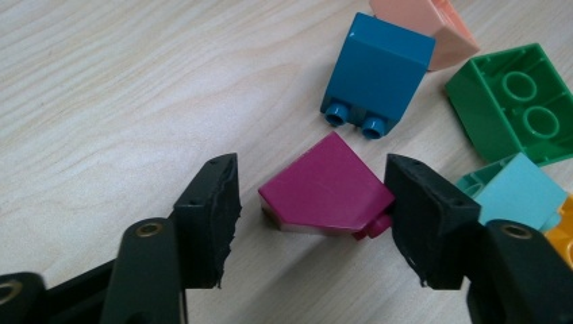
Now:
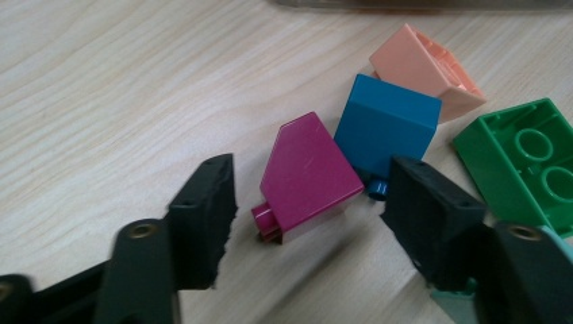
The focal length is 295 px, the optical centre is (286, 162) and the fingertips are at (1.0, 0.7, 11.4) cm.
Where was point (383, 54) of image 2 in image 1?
out of view
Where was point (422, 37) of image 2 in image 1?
out of view
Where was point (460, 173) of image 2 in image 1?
[450, 117]
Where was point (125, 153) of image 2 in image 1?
[131, 90]
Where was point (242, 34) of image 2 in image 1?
out of view
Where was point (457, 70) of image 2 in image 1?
[454, 19]
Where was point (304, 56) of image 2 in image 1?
[305, 2]
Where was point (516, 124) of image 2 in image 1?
[506, 69]
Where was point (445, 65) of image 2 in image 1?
[443, 13]
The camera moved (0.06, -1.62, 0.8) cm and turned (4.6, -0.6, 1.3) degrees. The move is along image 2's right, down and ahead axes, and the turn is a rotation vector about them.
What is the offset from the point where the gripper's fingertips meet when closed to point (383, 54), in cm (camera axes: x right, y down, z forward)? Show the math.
In image 1: out of view, so can't triangulate
Estimated depth ~ 11.9 cm
Right of the camera = (x - centre x) * depth / focal length = (383 - 286) * 11.9 / 295 = 3.9 cm
Down from the camera = (y - centre y) * depth / focal length = (54 - 162) * 11.9 / 295 = -4.4 cm
Offset = (right, down, depth) - fingertips = (3.9, -4.4, 11.9) - (1.0, 0.7, 11.4) = (2.9, -5.1, 0.5) cm
Would the fingertips close on that exact spot? no
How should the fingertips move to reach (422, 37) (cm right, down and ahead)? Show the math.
In image 1: out of view, so can't triangulate
Estimated depth ~ 12.2 cm
Right of the camera = (x - centre x) * depth / focal length = (422 - 286) * 12.2 / 295 = 5.6 cm
Down from the camera = (y - centre y) * depth / focal length = (37 - 162) * 12.2 / 295 = -5.2 cm
Offset = (right, down, depth) - fingertips = (5.6, -5.2, 12.2) - (1.0, 0.7, 11.4) = (4.6, -5.9, 0.8) cm
Would the fingertips close on that exact spot? no
